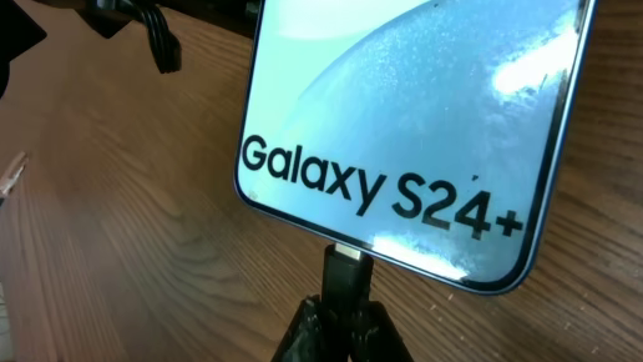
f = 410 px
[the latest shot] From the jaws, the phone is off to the right as seen in the photo.
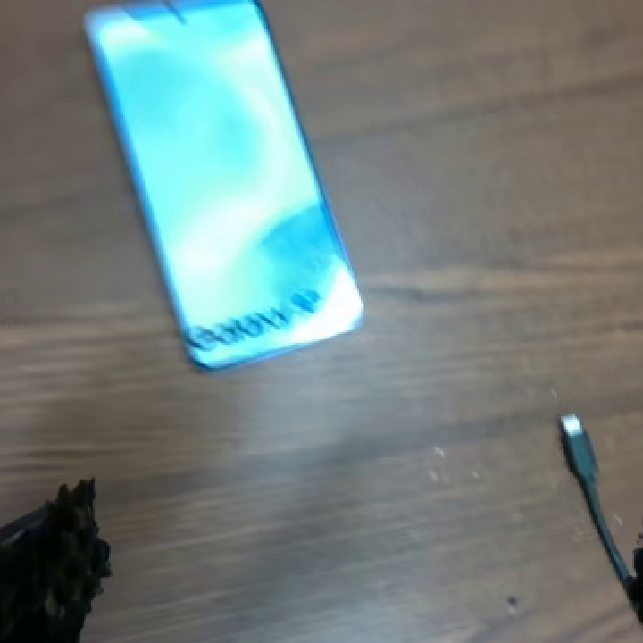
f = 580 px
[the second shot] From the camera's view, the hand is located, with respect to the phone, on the right.
